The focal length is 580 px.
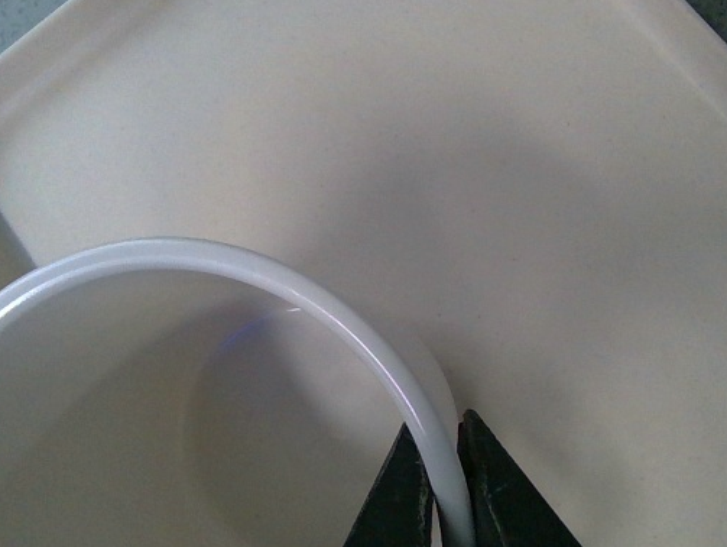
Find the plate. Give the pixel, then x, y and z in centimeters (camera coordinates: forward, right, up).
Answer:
(570, 194), at (17.4, 6.3, 2.4)

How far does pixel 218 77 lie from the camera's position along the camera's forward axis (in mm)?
196

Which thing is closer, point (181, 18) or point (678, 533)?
point (678, 533)

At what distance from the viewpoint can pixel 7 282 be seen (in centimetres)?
19.1

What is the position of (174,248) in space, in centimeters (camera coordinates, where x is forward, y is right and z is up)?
(8.4, -2.7, 0.4)

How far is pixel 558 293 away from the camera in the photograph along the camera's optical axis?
0.17 m

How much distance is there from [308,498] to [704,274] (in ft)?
0.44

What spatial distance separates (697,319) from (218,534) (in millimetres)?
152

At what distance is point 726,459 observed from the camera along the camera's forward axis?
15.6 cm

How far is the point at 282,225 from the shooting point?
0.18 metres

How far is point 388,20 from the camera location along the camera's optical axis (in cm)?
19.1

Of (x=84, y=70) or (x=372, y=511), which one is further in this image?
(x=84, y=70)

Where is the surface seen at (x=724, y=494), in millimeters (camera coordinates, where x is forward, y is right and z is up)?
(154, 103, -63)

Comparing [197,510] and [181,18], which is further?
[181,18]

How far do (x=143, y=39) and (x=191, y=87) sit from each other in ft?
0.08

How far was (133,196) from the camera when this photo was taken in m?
0.19

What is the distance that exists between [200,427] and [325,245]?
6.6 cm

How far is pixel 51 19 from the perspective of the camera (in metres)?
0.20
